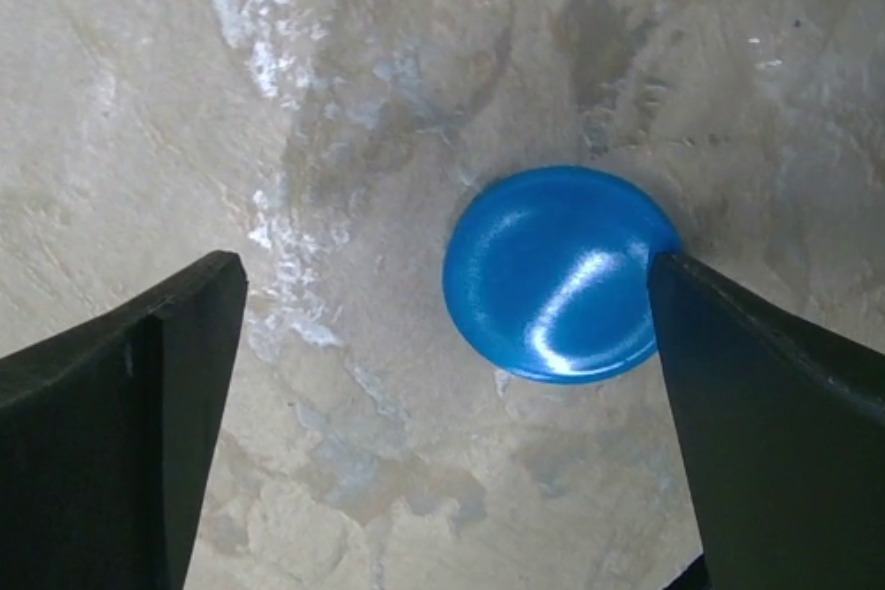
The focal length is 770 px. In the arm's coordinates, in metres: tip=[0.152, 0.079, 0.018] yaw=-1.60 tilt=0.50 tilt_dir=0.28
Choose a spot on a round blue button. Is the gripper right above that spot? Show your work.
Round blue button: at (564, 232)
Going straight down, the gripper lands at: (455, 247)
Offset right in the picture ≈ 0.022 m
Offset up in the picture ≈ 0.006 m
Picture right, in the arm's axes = (cos(yaw), sin(yaw)) = (cos(-1.60), sin(-1.60)) = (-0.029, -1.000)
Picture up, in the arm's axes = (-sin(yaw), cos(yaw)) = (1.000, -0.029)
Move = offset right · picture right + offset up · picture up = 0.022 · (-0.029, -1.000) + 0.006 · (1.000, -0.029) = (0.005, -0.022) m
Goal = tip + move = (0.152, 0.079) + (0.005, -0.022) = (0.157, 0.057) m
Length of the move = √(0.005² + (-0.022)²) = 0.023 m
Lined up (within 0.02 m)? 0.023 ≥ 0.02, so no
